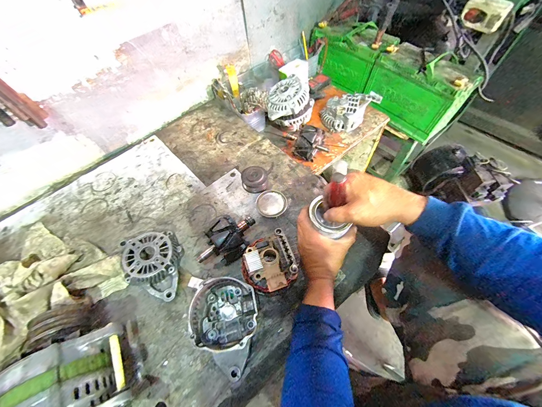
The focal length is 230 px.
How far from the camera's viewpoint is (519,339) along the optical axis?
1.039 ft

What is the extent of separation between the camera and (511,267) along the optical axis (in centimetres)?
28.3

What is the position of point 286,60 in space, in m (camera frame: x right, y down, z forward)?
(0.061, -0.572, 0.918)

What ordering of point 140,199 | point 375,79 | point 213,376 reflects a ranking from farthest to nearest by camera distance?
1. point 375,79
2. point 140,199
3. point 213,376

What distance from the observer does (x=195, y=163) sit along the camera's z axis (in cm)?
66.8

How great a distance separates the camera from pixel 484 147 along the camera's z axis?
4.449 feet

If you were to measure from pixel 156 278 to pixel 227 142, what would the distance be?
426 millimetres

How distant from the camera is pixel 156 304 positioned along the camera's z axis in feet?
1.57

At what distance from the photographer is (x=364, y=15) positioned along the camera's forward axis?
95.2cm

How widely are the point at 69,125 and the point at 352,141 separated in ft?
2.71

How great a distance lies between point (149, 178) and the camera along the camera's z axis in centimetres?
65.0

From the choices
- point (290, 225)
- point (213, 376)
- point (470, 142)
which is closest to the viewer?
point (213, 376)

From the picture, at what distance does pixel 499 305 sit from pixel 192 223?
56.9 centimetres

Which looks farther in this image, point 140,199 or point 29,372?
point 140,199

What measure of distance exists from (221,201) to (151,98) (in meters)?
0.43

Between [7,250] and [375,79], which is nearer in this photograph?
[7,250]

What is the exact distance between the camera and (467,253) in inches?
12.14

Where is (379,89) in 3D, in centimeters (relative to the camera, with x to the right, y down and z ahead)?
(41.2, -43.5, 87.6)

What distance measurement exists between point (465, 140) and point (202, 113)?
1.55m

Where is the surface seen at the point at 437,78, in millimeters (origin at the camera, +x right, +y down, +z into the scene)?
(520, -392, 721)

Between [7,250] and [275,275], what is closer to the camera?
[275,275]

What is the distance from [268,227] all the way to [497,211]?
1.26 meters

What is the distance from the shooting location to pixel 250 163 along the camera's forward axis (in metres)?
0.66
